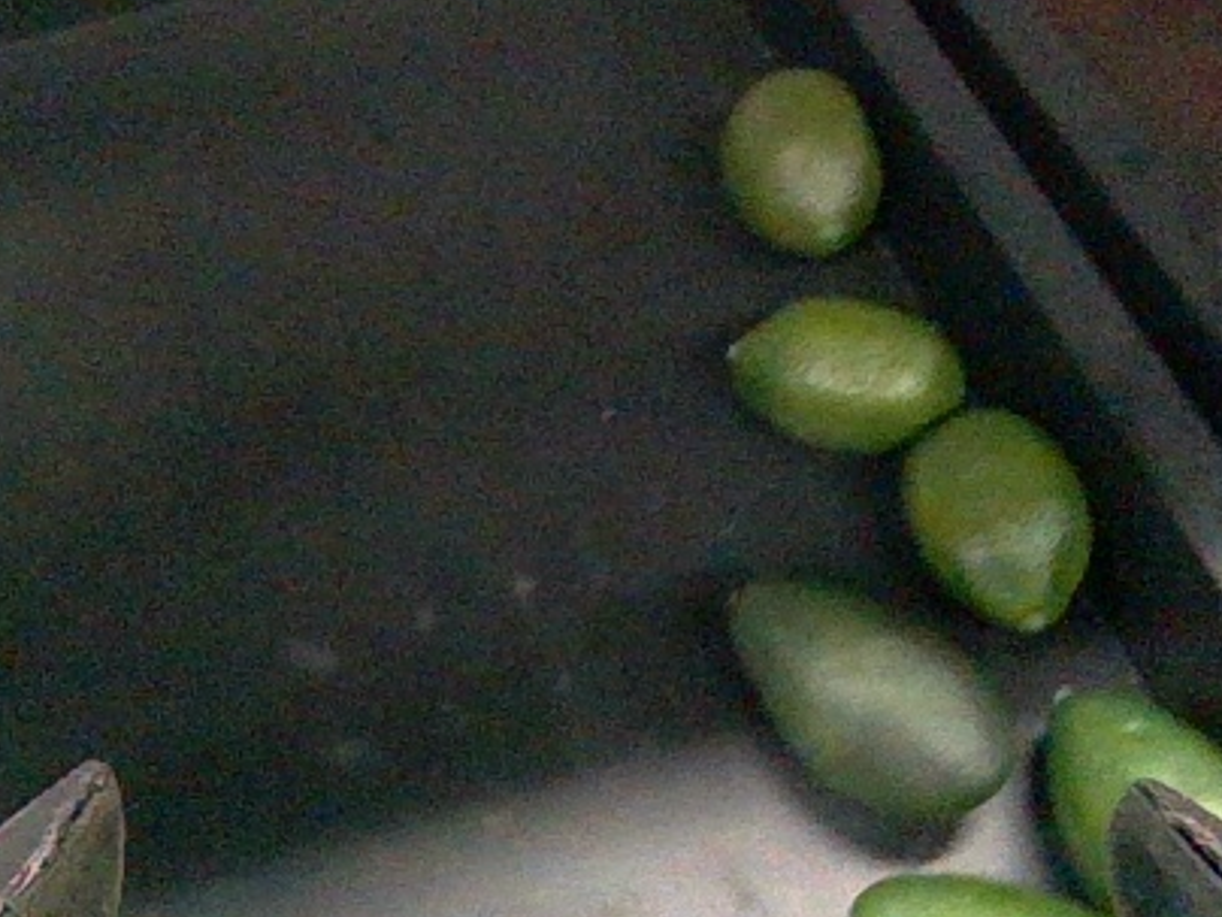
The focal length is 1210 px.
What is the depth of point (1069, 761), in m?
0.347
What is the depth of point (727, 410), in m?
0.487
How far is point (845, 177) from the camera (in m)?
0.481
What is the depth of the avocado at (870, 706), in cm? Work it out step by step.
True span ≈ 9.4 cm
Endpoints: (731, 636), (1009, 776)
Apparent span = √((1009 - 731)² + (776 - 636)²) = 311 px
Depth = focal length × true span / apparent span = 1210 × 9.4 / 311 = 36.6 cm
